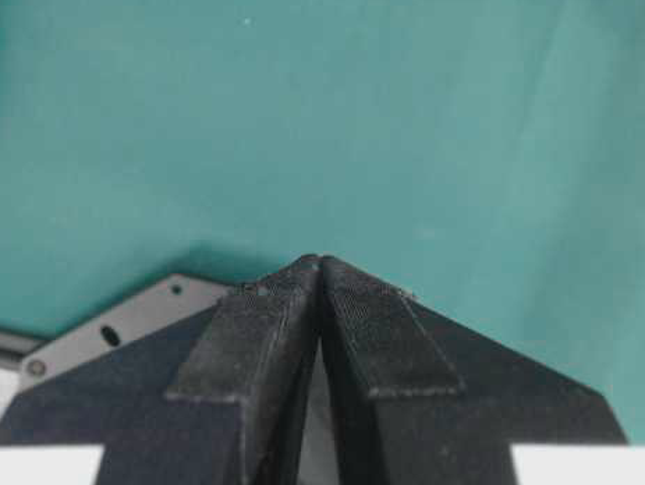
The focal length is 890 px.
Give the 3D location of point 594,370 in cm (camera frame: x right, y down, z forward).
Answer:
(12.9, 6.0, 42.2)

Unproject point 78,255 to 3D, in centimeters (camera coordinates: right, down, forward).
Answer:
(-10.6, 0.6, 38.2)

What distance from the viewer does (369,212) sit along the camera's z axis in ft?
1.27

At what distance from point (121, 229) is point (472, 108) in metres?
0.16

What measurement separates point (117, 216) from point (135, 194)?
0.042 ft

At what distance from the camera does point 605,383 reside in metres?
0.42

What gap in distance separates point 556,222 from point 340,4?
136mm

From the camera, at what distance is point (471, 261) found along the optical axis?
0.40 m

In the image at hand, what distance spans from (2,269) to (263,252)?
0.373ft

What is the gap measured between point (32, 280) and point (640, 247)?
27.2 centimetres

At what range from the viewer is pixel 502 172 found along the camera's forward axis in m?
0.39

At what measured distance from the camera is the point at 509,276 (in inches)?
15.87

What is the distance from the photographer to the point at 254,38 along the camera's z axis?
36.0 cm

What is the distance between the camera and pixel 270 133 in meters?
0.37

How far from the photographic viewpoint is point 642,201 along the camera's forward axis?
0.40m

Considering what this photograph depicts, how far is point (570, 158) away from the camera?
1.277ft

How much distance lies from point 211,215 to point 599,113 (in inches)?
6.83

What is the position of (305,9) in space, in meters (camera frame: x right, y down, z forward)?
(-0.007, -0.094, 0.359)
